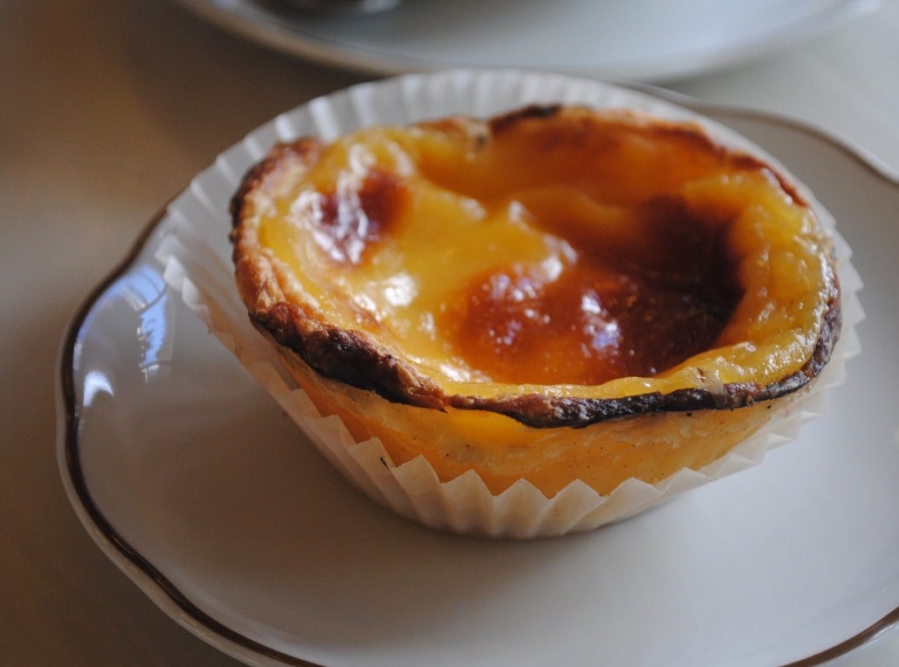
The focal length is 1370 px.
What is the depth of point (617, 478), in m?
0.158
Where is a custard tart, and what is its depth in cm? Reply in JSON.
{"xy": [537, 290], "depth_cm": 17.6}
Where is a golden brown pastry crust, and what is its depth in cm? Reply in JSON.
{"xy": [401, 375], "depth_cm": 15.0}
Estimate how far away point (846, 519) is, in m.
0.168
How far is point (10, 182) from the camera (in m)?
0.225
